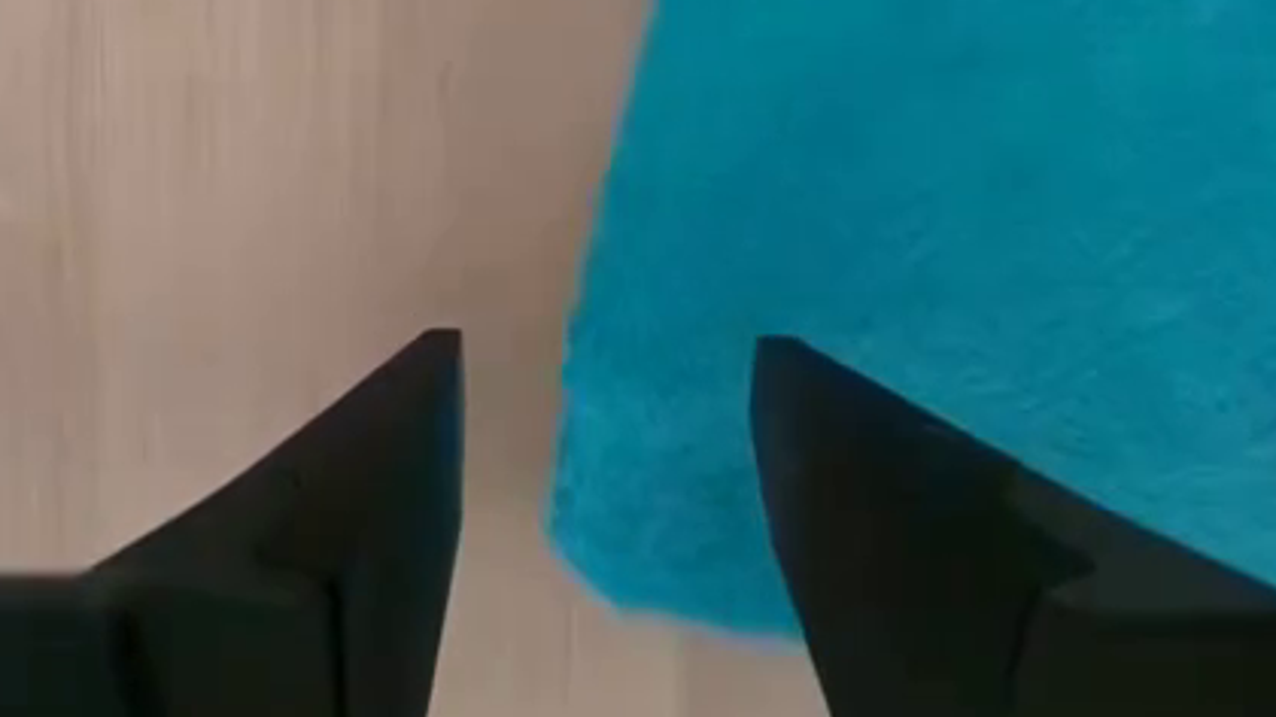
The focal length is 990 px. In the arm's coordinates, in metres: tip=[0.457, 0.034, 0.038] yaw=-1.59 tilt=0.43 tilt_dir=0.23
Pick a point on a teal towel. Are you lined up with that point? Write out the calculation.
Teal towel: at (1049, 153)
Where the gripper would land: (612, 371)
Error right in the picture ≈ 0.062 m
Error up in the picture ≈ 0.032 m
Picture right, in the arm's axes = (cos(yaw), sin(yaw)) = (cos(-1.59), sin(-1.59)) = (-0.019, -1.000)
Picture up, in the arm's axes = (-sin(yaw), cos(yaw)) = (1.000, -0.019)
Move = error right · picture right + error up · picture up = 0.062 · (-0.019, -1.000) + 0.032 · (1.000, -0.019) = (0.031, -0.063) m
Goal = tip + move = (0.457, 0.034) + (0.031, -0.063) = (0.488, -0.029) m
Length of the move = √(0.031² + (-0.063)²) = 0.070 m
Lined up (within 0.02 m)? 0.070 ≥ 0.02, so no
